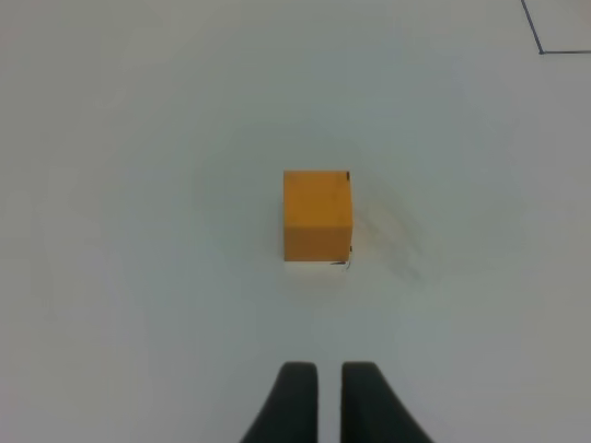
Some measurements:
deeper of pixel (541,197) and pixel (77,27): pixel (77,27)
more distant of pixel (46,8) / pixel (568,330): pixel (46,8)
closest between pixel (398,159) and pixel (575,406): pixel (575,406)
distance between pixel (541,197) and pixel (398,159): 9.7 centimetres
